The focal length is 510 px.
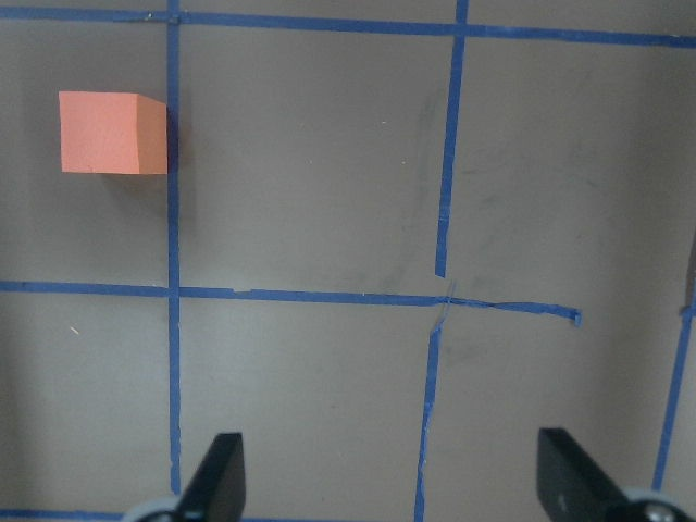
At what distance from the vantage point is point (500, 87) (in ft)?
1.434

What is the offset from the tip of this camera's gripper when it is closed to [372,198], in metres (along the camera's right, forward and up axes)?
(0.009, 0.293, 0.116)

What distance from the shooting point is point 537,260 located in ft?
1.525

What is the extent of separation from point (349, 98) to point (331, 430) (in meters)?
0.312

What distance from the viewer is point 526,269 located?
466 millimetres

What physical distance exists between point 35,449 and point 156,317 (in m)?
0.187

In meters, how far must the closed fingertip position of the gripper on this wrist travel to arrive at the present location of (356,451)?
0.361

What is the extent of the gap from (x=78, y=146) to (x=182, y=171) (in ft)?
0.283

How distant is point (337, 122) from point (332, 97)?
0.070ft

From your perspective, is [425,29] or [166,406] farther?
[166,406]

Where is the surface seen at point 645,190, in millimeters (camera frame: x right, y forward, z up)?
(267, 454, 65)

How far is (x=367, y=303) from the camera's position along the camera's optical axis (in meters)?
0.471

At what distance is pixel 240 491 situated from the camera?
14.3 cm

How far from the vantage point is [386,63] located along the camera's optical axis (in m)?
0.433

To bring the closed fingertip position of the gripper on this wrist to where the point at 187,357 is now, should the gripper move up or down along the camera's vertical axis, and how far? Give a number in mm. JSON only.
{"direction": "down", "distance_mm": 32}

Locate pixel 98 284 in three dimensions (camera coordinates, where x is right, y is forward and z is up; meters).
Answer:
(-0.231, 0.465, -0.020)

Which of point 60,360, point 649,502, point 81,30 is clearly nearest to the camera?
point 649,502

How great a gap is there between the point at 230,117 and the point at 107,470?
14.32 inches

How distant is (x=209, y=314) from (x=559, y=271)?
0.327 meters

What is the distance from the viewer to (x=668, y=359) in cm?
48.3

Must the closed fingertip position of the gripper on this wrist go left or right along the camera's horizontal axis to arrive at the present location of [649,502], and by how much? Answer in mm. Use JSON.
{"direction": "right", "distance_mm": 52}

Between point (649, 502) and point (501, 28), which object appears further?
point (501, 28)

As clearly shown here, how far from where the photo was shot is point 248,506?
0.508 metres

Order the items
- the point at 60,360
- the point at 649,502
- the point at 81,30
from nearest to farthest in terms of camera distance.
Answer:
1. the point at 649,502
2. the point at 81,30
3. the point at 60,360

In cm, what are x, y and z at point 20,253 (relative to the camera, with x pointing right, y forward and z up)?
(-30.1, 46.0, 0.8)

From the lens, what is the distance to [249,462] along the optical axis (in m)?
0.499
